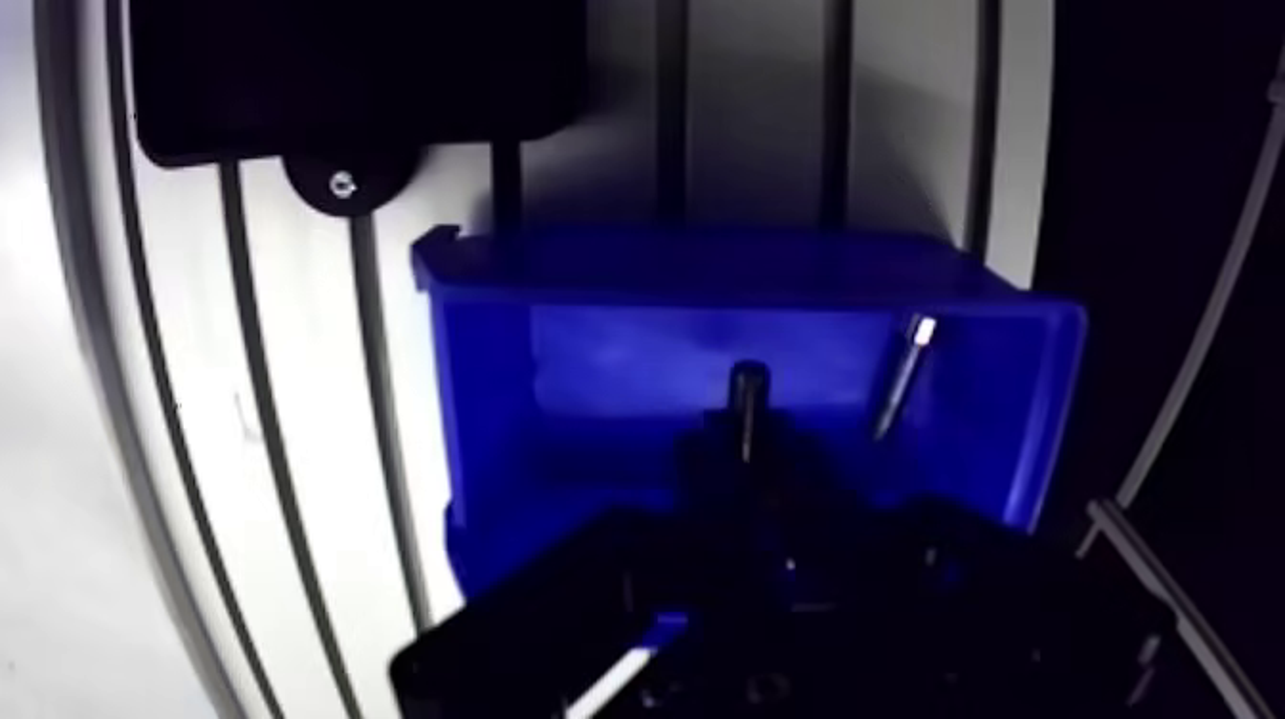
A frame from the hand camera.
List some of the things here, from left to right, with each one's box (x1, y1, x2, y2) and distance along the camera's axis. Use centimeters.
- silver metal bolt: [329, 170, 358, 199]; 21.1 cm
- blue plastic bin: [413, 228, 1086, 595]; 24.0 cm
- silver metal bolt: [874, 316, 937, 442]; 21.4 cm

